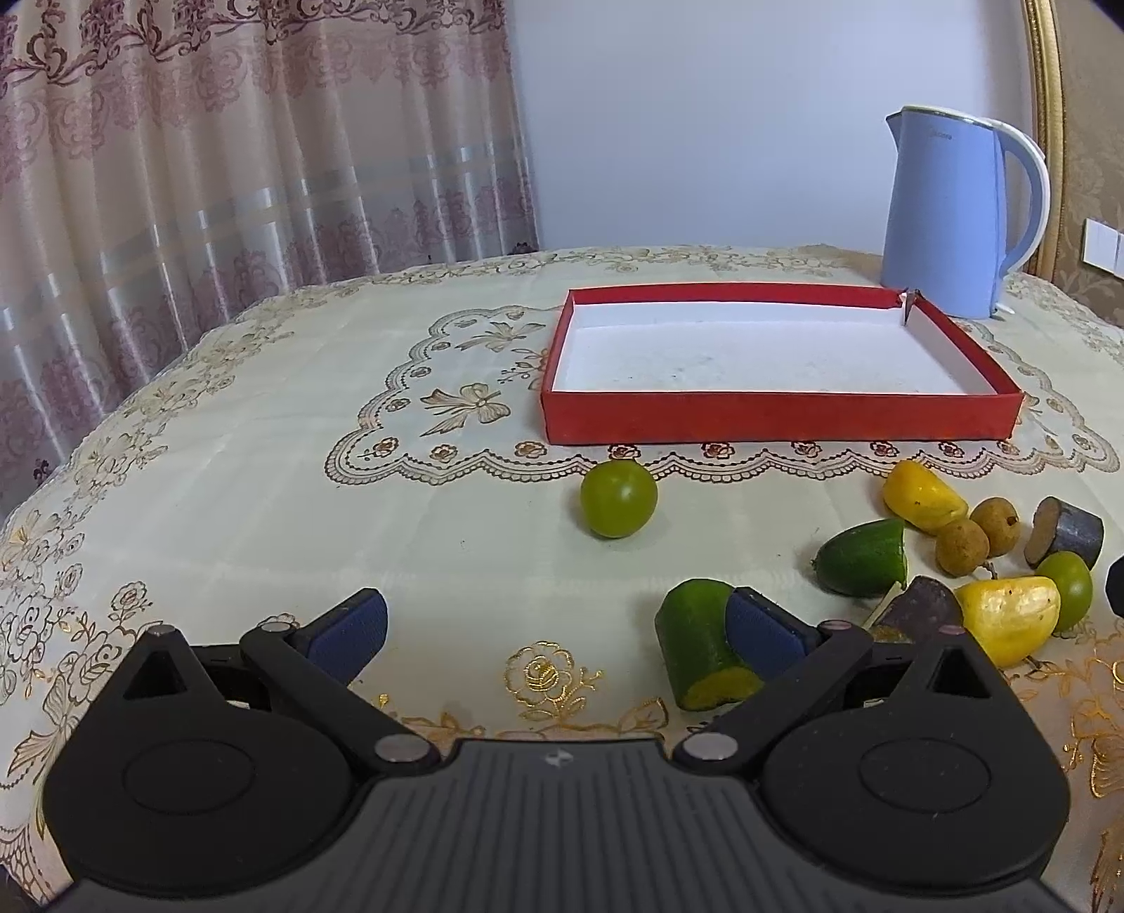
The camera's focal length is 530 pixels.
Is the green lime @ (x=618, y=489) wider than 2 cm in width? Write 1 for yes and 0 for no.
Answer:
1
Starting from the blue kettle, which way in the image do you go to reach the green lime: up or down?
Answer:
Down.
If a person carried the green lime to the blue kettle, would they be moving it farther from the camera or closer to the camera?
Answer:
Farther.
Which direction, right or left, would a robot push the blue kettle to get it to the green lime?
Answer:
Left.
